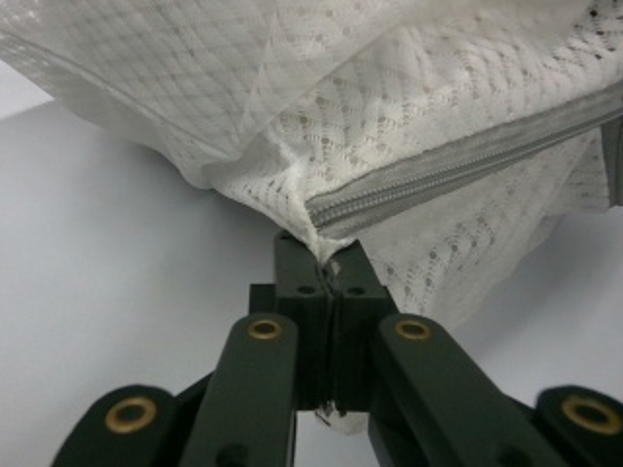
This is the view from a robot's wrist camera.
Which is nearer to us in this shot, the grey zipper located at (x=470, y=154) or the point at (x=540, y=294)? Reply in plain English.
=> Should be the grey zipper located at (x=470, y=154).
Which is nearer to us in this shot, the point at (x=357, y=382) or the point at (x=357, y=170)? Reply in plain English.
=> Should be the point at (x=357, y=382).
Which is nearer to us in this shot, the point at (x=43, y=207) or the point at (x=109, y=376)? Reply in plain English.
=> Should be the point at (x=109, y=376).
Which is nearer to us in this shot, the point at (x=359, y=240) or the point at (x=491, y=364)? Reply in plain English.
=> Should be the point at (x=359, y=240).
Please compute the straight-line distance between the point at (x=540, y=294) and the grey zipper located at (x=470, y=154). Round it. Reply in plain English.
=> It's about 5 inches.
